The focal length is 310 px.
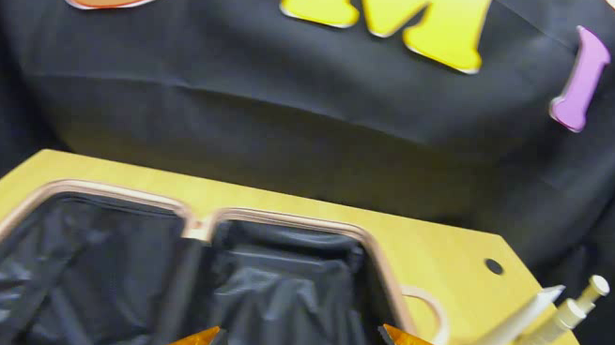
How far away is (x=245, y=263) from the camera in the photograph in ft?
1.093

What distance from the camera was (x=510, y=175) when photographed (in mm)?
539

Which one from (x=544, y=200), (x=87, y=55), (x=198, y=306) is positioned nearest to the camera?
(x=198, y=306)

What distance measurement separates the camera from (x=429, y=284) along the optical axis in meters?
0.403

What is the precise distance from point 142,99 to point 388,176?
450 mm

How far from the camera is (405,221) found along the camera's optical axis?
1.822ft

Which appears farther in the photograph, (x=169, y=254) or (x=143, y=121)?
(x=143, y=121)

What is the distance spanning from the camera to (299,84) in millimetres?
435

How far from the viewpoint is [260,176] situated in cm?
50.9

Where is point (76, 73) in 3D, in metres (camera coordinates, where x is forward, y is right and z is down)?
(0.366, -0.388, -0.209)

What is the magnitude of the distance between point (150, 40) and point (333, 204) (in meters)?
0.456

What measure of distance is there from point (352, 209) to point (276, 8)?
0.416 meters

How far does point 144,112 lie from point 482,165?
24.67 inches

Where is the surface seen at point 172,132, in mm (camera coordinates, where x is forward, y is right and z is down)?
(449, -219, -79)

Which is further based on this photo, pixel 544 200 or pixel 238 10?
pixel 544 200

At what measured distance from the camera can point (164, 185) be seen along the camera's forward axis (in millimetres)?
453

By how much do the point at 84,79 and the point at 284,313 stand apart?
512 millimetres

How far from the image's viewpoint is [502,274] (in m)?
0.476

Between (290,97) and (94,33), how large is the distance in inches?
14.38

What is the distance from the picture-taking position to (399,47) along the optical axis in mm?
418

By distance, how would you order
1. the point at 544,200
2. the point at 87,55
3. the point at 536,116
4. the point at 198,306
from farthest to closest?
the point at 544,200 > the point at 536,116 > the point at 87,55 > the point at 198,306

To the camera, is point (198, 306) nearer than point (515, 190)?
Yes

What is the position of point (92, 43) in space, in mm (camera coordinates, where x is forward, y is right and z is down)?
(351, -350, -258)
